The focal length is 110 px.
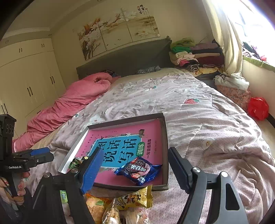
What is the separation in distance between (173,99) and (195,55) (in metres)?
1.404

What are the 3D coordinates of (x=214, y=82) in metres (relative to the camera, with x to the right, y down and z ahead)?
(1.102, -0.541, 1.117)

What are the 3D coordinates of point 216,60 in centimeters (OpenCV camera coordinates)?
(125.2, -92.9, 107.6)

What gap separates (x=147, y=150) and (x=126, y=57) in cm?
206.7

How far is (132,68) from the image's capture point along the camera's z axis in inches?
74.01

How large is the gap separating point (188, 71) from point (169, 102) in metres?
1.167

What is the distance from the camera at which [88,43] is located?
1.817 metres

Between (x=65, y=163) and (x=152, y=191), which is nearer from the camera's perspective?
(x=152, y=191)

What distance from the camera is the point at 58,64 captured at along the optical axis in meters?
2.074

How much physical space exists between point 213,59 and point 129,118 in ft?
5.599

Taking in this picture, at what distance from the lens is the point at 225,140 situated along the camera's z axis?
170 mm

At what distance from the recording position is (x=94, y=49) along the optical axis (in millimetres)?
1897

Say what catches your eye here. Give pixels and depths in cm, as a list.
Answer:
- yellow wrapper (135, 198): 13.1 cm
- blue cookie packet (138, 170): 18.4 cm

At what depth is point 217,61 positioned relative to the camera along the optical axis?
1.080 meters

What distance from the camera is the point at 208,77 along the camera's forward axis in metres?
1.183

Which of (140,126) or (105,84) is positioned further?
(105,84)

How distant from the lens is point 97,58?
1941mm

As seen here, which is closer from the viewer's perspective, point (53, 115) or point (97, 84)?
point (53, 115)
